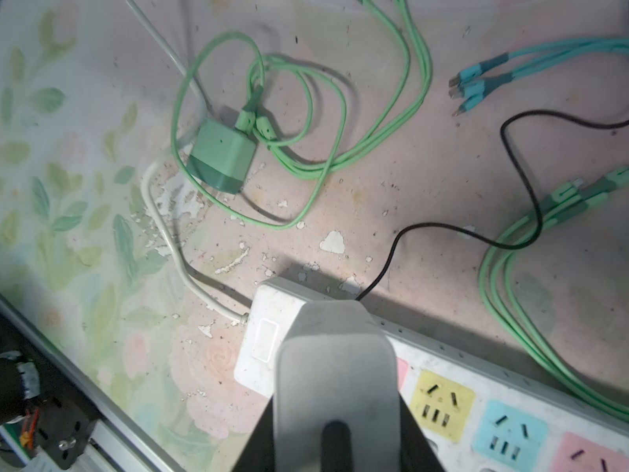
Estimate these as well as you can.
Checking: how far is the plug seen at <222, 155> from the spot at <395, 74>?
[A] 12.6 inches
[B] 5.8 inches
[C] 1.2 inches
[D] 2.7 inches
B
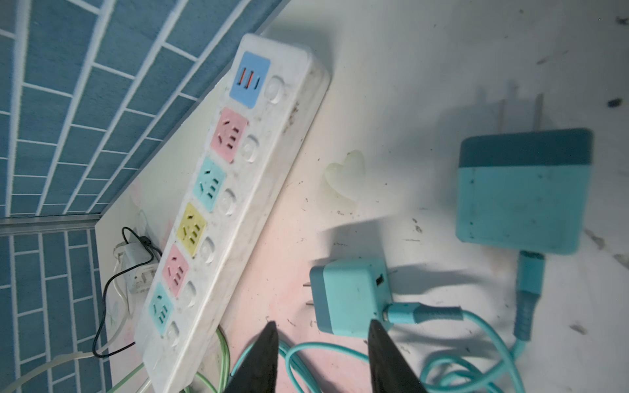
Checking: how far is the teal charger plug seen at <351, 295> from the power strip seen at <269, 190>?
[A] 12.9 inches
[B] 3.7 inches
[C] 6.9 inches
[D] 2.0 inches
B
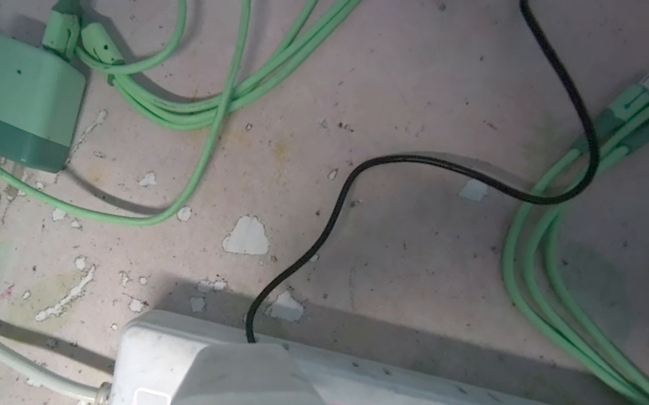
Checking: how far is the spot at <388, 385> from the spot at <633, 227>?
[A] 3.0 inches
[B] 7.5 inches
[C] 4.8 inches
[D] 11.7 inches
C
